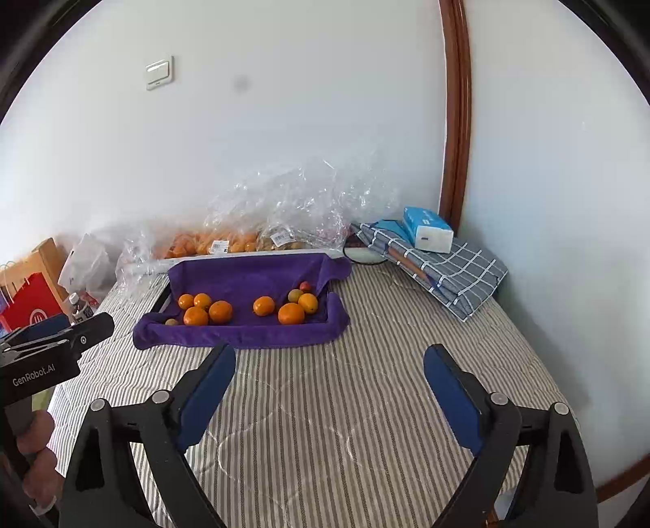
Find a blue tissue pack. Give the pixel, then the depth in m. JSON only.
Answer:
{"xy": [427, 230], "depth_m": 0.498}

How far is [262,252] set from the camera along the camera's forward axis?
524 mm

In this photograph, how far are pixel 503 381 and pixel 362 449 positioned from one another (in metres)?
0.229

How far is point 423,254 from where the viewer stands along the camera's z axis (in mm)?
497

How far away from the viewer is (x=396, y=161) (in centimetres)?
61.0

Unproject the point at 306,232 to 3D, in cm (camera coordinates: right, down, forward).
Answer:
(-5.1, -9.9, 54.7)

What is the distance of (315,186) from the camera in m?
0.572

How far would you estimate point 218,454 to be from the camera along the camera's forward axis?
0.705 feet

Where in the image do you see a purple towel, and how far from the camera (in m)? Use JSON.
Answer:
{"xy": [243, 275], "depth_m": 0.498}

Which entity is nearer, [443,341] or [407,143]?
[443,341]

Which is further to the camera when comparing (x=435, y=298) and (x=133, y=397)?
(x=435, y=298)

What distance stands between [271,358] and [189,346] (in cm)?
14.3

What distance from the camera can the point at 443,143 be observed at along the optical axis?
59.1 cm

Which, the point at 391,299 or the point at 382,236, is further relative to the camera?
the point at 382,236

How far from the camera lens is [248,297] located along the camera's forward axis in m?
0.446

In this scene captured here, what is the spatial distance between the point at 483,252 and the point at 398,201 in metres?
0.276

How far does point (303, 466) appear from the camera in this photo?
0.701ft

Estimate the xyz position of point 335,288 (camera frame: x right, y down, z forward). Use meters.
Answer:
(0.010, 0.023, 0.476)

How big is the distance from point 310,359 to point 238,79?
2.091ft
